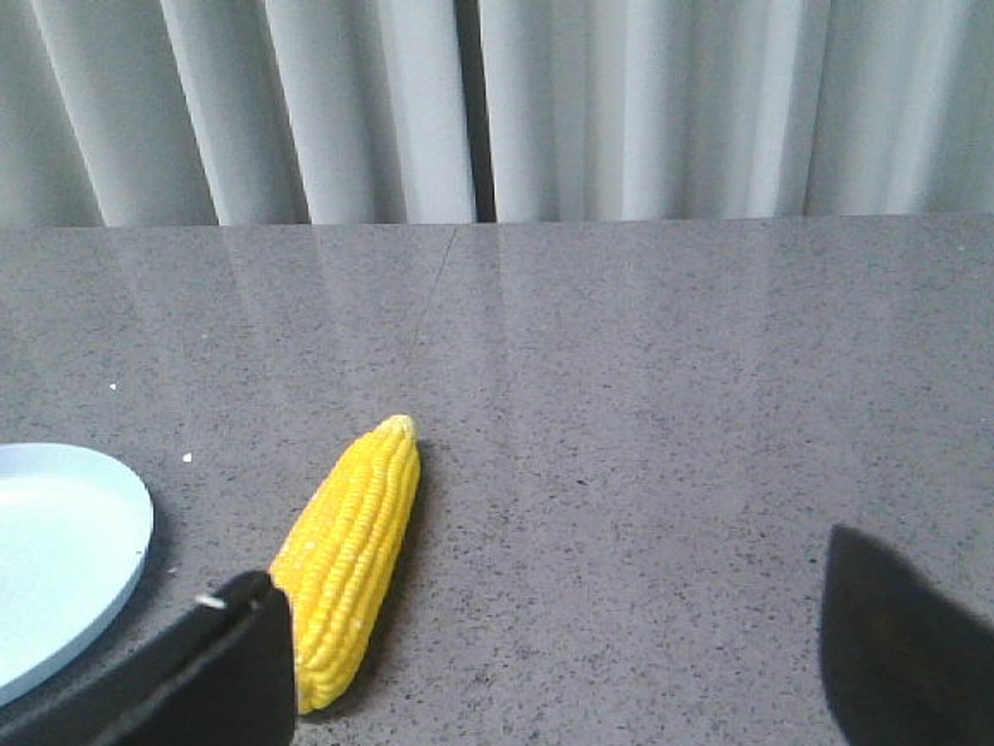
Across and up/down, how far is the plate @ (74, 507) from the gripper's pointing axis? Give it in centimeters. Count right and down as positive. -25.6, 14.5
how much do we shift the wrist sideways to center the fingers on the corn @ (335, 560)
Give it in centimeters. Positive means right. -9.4
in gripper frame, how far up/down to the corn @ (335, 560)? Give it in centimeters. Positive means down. 12.3
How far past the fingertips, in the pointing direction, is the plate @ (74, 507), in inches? 12.0
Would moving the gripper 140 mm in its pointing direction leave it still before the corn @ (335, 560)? yep
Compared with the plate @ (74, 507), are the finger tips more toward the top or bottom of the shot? bottom
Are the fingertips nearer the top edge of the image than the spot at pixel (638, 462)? nope
